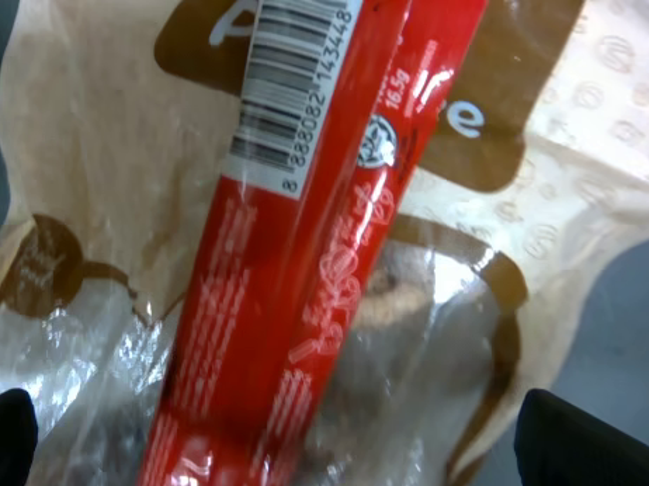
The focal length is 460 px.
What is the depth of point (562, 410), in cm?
7.9
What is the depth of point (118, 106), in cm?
9.8
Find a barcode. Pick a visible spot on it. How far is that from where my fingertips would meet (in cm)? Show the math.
Where the fingertips would meet: pixel (264, 415), depth ≈ 9.5 cm
Barcode: pixel (305, 27), depth ≈ 7.3 cm
Ahead = object depth - fingertip depth = 7.3 - 9.5 = -2.2 cm
Right of the fingertips ≈ 0.7 cm
Down from the fingertips ≈ -7.0 cm
Distance = √(ahead² + right² + down²) = √((-2.2)² + 0.7² + (-7.0)²) = 7.4 cm
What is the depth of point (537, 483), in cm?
8.4
